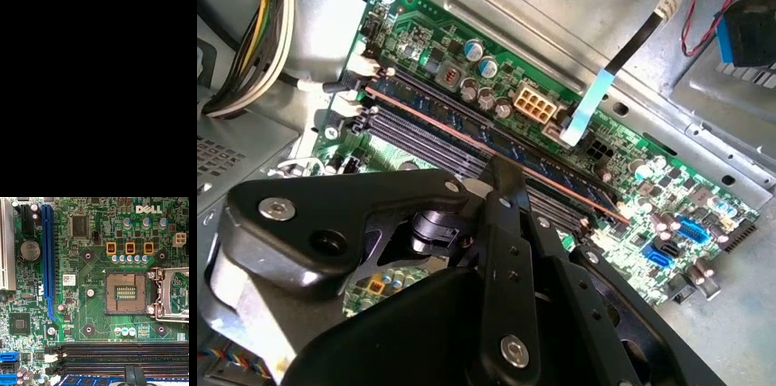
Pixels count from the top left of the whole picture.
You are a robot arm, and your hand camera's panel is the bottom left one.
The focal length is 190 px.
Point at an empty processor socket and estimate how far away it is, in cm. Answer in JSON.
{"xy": [126, 292], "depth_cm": 19.4}
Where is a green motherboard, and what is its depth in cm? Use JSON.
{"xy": [86, 317], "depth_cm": 19.7}
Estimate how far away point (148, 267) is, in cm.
19.4
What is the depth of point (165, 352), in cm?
19.5
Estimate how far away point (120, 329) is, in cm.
19.8
